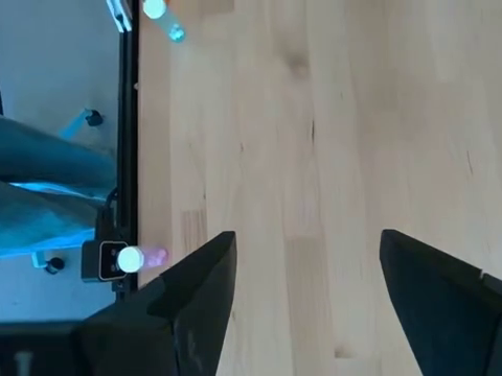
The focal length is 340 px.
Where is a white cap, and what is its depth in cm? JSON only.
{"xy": [130, 256], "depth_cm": 36.1}
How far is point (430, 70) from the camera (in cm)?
38.2
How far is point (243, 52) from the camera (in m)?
0.436
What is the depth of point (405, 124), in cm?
38.0
